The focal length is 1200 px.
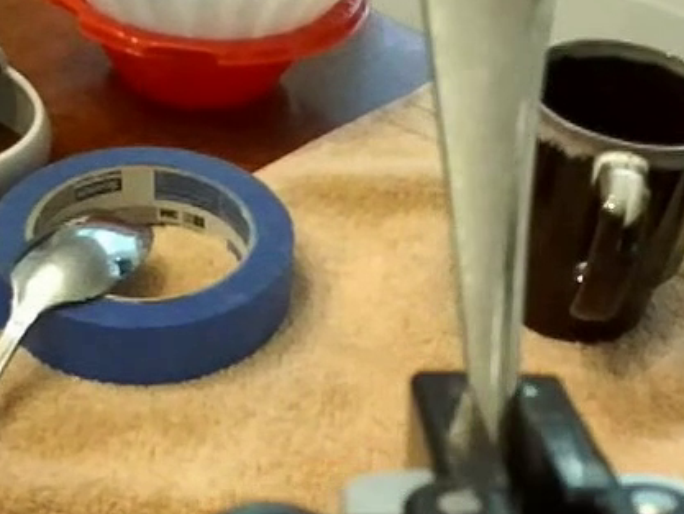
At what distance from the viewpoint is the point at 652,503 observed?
0.421ft

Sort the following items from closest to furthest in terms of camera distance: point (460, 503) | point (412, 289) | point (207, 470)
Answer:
1. point (460, 503)
2. point (207, 470)
3. point (412, 289)

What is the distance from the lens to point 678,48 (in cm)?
178.1

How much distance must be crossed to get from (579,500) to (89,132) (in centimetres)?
41.8

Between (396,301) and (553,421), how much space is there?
29.6 centimetres

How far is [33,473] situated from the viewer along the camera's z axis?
35.5 cm

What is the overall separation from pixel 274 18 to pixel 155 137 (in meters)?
0.07

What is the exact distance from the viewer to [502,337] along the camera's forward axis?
0.17 meters

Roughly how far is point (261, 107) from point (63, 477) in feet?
0.80

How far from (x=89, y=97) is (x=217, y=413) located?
209 mm

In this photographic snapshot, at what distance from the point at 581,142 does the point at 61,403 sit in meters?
0.19

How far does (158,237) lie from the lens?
1.519 feet

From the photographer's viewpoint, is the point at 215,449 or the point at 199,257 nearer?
the point at 215,449

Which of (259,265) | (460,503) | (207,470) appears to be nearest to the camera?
(460,503)

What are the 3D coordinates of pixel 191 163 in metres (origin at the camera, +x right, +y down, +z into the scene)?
(-0.058, -0.036, 0.461)

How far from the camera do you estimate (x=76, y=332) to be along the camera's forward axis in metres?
0.39

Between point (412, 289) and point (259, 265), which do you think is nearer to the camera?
point (259, 265)

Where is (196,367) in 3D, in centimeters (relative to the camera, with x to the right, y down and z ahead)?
(-4.9, 3.7, 40.0)

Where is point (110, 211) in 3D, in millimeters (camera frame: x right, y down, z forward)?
(-90, -18, 462)

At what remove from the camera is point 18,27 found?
586 millimetres

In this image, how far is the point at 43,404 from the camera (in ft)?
1.25

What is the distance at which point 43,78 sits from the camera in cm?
55.1
